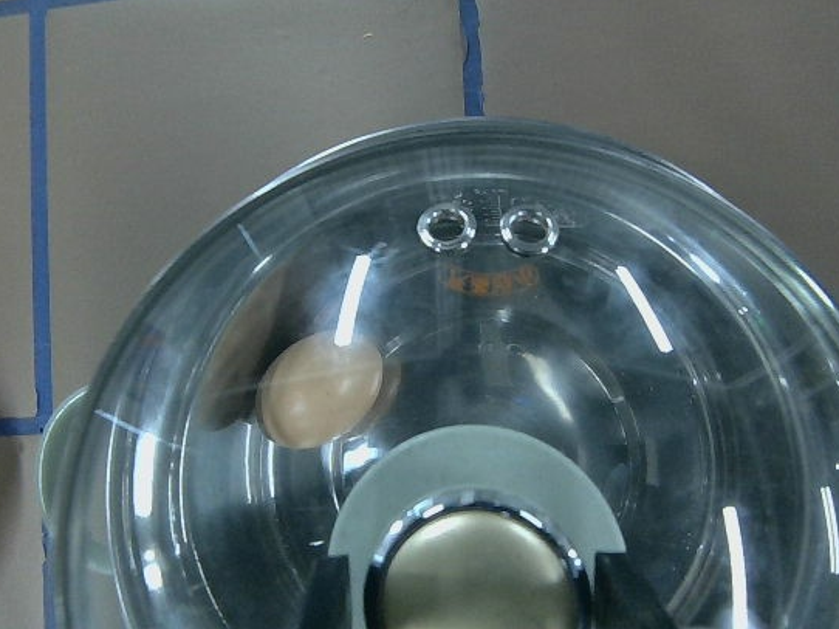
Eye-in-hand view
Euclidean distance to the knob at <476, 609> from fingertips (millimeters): 21
